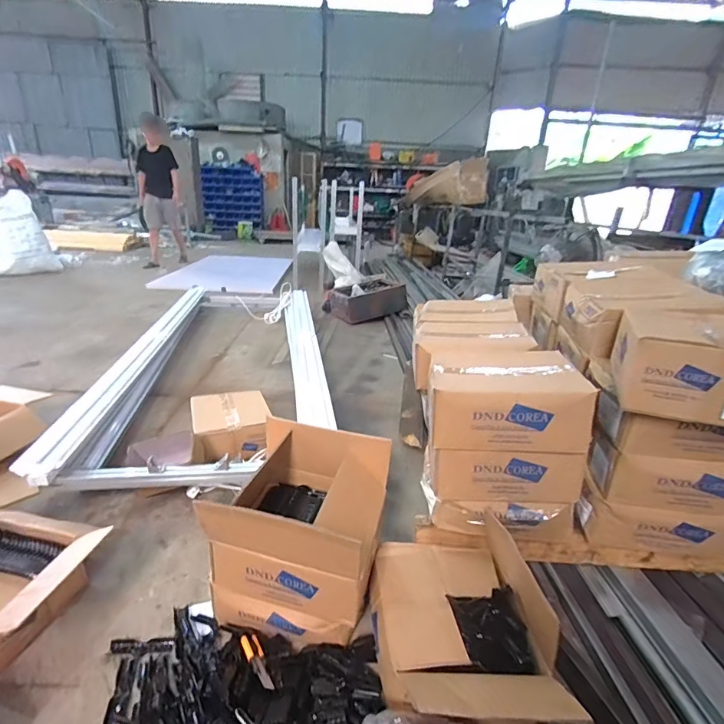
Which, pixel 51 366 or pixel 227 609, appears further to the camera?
pixel 51 366

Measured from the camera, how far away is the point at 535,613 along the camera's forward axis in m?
0.773

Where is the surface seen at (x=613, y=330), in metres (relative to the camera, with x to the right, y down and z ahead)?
(0.598, -0.070, 1.063)

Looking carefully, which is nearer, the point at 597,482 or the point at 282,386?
the point at 597,482

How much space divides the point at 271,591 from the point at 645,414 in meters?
0.800

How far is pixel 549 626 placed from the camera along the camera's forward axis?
2.343ft

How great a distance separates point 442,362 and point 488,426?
0.260m

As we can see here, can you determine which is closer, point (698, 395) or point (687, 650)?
point (698, 395)

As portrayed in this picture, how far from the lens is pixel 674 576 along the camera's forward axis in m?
1.065

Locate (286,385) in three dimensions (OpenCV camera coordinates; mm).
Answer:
(-404, 135, 2286)

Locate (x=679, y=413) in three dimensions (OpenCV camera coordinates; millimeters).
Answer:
(574, 98, 800)

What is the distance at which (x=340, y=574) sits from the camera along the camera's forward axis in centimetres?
74.4

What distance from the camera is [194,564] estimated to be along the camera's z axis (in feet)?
3.514

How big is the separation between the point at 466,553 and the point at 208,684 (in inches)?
23.87

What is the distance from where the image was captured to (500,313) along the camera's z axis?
147.9cm

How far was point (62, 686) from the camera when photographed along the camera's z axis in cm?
76.7

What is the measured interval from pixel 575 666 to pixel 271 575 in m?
0.632

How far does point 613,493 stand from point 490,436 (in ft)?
1.074

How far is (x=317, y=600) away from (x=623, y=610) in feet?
2.312

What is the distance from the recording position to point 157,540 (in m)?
1.143

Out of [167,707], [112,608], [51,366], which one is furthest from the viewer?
[51,366]

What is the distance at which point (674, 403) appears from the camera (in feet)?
2.615

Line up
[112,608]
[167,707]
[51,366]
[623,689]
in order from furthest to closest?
[51,366] → [112,608] → [623,689] → [167,707]
